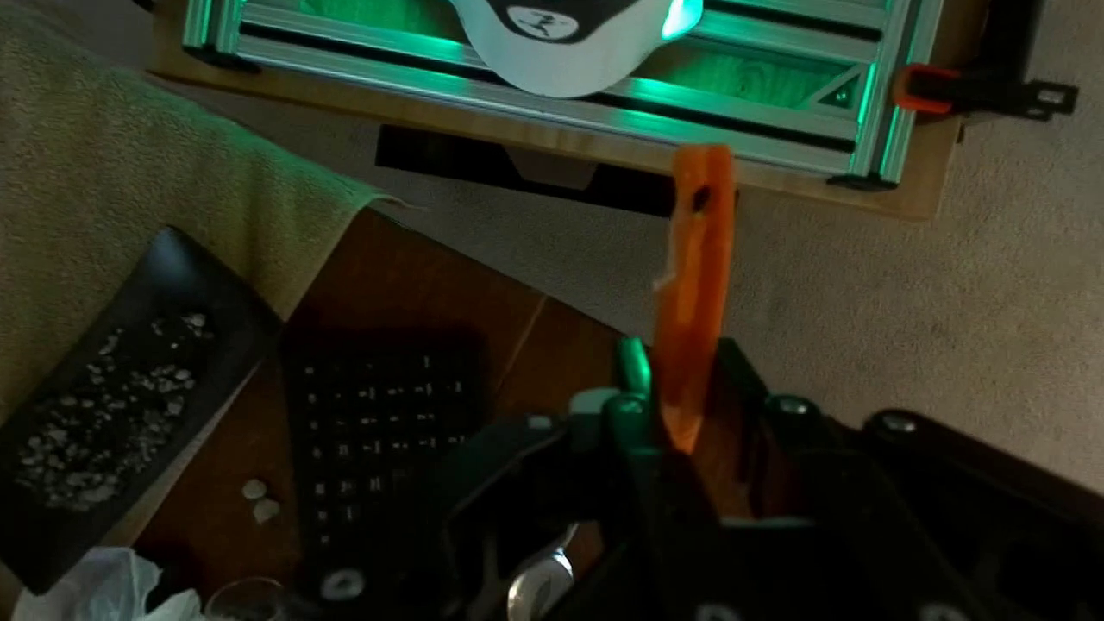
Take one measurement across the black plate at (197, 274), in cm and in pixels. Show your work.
Physical size ≈ 10.7 cm
Edges: (55, 367), (180, 470)
Size in the image = √((180 - 55)² + (470 - 367)²) = 162 px
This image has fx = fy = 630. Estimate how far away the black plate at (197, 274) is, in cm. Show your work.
Depth = focal length × physical size / size in the image = 630 × 10.7 / 162 = 41.6 cm
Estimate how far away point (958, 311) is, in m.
1.227
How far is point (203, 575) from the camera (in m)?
0.467
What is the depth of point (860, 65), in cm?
43.5
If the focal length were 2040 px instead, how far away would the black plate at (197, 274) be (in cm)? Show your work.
Depth = focal length × physical size / size in the image = 2040 × 10.7 / 162 = 134.7 cm
